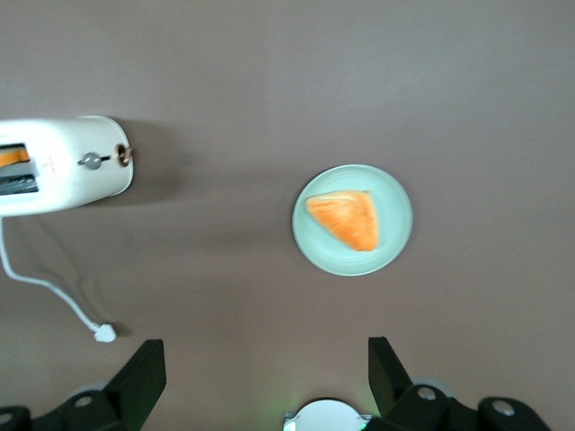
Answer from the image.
In camera coordinates, the pastry wedge has a depth of 57 cm.
In camera coordinates, the plate has a depth of 61 cm.
The width of the pastry wedge is 10 cm.
